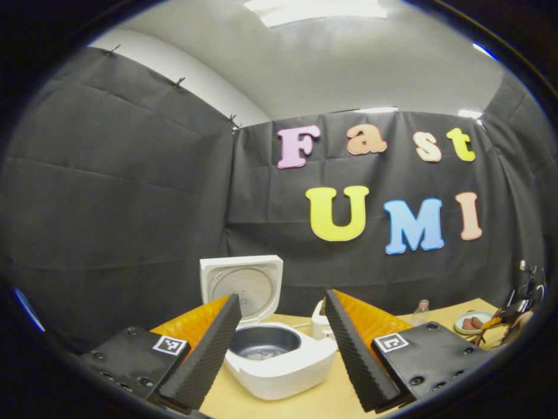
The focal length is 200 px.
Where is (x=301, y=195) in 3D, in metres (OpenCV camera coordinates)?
(0.130, -0.091, 1.108)

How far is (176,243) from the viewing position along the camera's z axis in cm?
89.1

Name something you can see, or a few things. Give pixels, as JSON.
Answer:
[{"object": "table", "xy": [317, 403]}, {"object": "rice cooker", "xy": [282, 364]}]

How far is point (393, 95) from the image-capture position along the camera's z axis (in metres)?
1.977

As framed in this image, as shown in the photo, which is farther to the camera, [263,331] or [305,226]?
[305,226]

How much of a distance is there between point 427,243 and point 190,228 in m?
1.293

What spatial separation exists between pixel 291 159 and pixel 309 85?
206.4cm

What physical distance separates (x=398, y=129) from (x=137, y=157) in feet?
4.858

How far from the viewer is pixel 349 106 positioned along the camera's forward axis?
2.569 m

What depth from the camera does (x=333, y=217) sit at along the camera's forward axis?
1001mm

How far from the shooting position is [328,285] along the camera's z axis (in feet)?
2.996

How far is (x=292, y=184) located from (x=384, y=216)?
576 mm

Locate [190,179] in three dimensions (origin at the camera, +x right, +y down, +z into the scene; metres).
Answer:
(-0.518, -0.198, 1.020)

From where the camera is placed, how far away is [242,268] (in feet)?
1.708

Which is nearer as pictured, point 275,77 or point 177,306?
point 177,306

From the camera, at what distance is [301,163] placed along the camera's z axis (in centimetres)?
116.9

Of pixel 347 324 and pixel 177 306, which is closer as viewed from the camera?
pixel 347 324

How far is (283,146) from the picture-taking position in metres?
1.258
